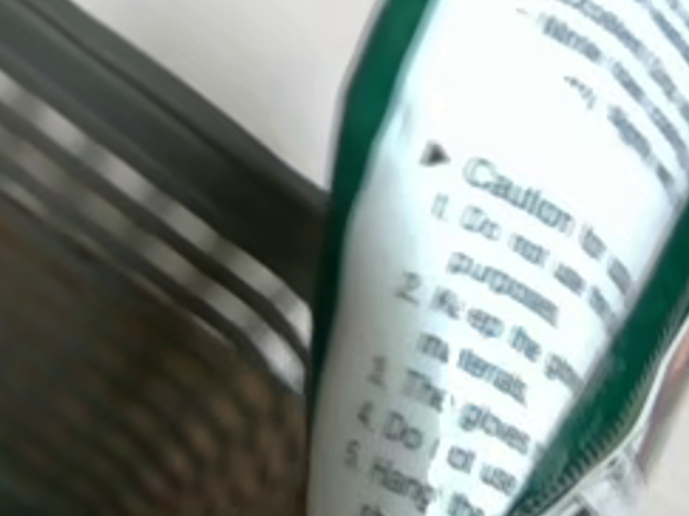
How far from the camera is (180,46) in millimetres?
566

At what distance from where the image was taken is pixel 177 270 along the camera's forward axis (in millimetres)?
429

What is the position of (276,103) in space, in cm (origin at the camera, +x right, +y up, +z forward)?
(-4.1, 9.5, 57.3)

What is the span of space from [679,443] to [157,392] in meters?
0.397

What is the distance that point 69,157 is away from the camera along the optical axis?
0.408 meters

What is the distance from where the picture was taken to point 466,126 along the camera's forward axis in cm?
7.4

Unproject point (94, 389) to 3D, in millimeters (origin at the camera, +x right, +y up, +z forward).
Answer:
(-129, -68, 478)

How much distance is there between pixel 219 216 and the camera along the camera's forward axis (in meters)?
0.407

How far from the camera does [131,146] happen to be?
0.398 meters

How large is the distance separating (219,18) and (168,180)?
0.183 meters

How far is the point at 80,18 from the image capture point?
0.375 metres

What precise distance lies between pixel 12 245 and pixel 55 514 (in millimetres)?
157

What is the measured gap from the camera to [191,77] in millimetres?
575

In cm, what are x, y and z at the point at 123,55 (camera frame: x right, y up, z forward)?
(-8.9, 8.2, 37.8)

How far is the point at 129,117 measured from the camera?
0.389 metres
